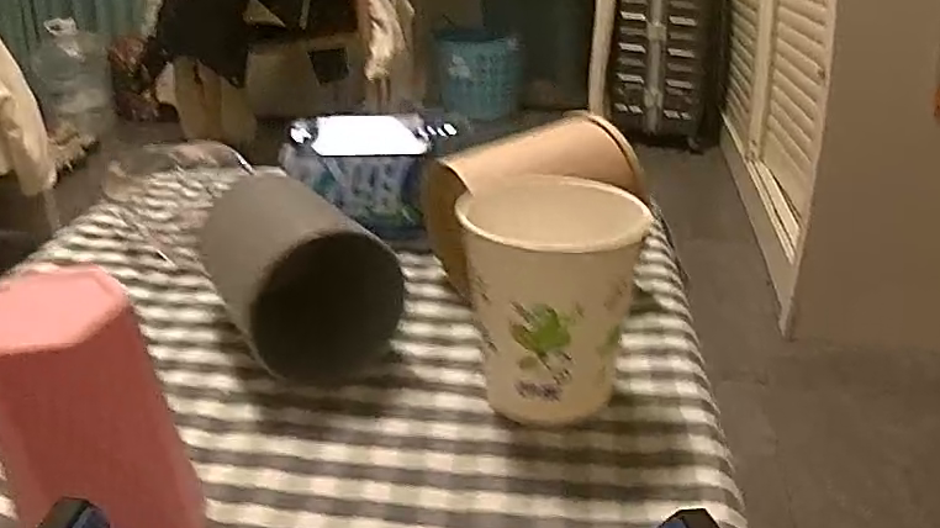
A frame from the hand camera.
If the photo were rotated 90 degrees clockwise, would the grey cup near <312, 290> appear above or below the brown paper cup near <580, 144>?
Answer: above
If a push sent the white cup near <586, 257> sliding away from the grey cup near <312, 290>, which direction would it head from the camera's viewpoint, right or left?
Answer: right
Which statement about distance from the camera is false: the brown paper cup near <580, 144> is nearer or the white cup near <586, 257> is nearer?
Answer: the brown paper cup is nearer
